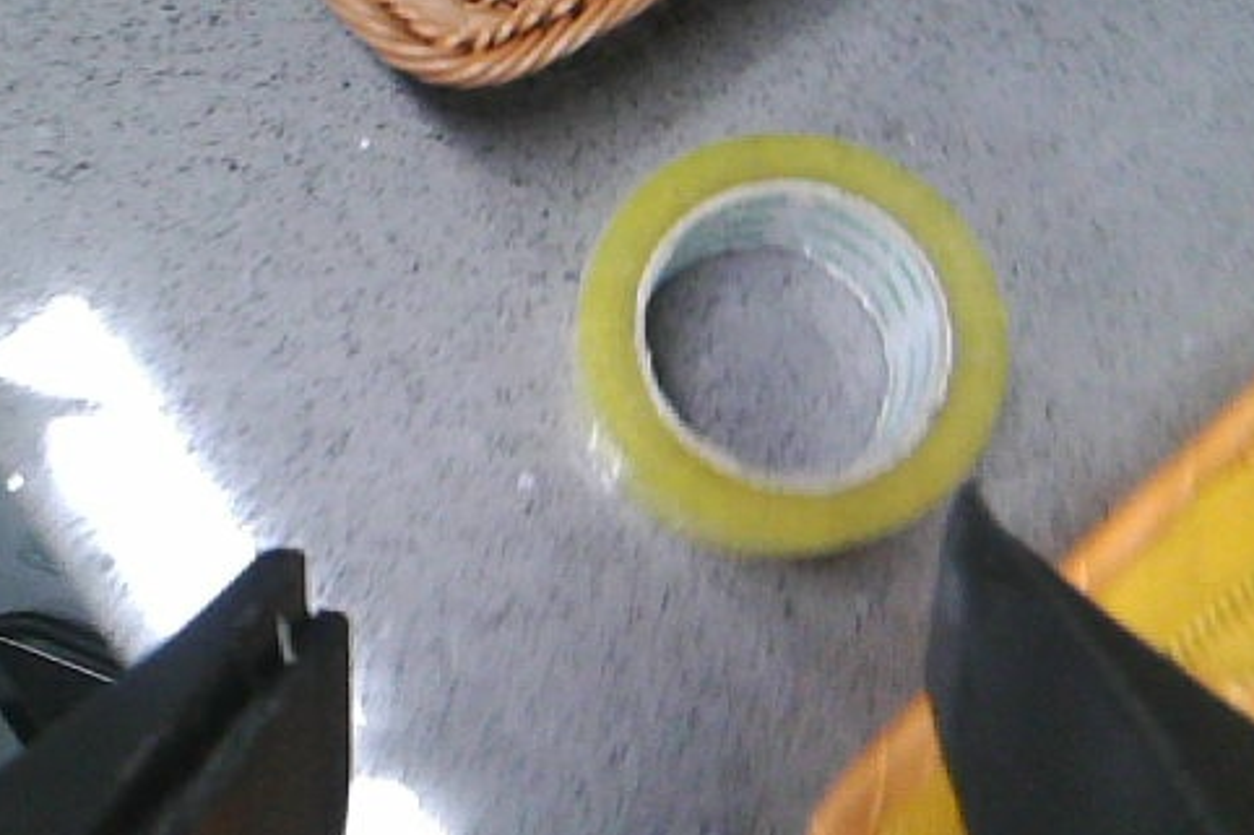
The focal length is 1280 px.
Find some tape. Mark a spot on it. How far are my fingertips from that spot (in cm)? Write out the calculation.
Where the fingertips would meet: pixel (641, 633), depth ≈ 11.7 cm
Tape: pixel (815, 196), depth ≈ 34.0 cm
Forward = object depth − fingertip depth = 34.0 − 11.7 = 22.3 cm
Right of the fingertips ≈ 5.2 cm
Down from the fingertips ≈ -5.5 cm
Distance = √(forward² + right² + down²) = √(22.3² + 5.2² + (-5.5)²) = 23.5 cm
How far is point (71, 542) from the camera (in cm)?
34.2
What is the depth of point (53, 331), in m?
0.357
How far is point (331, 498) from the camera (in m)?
0.351
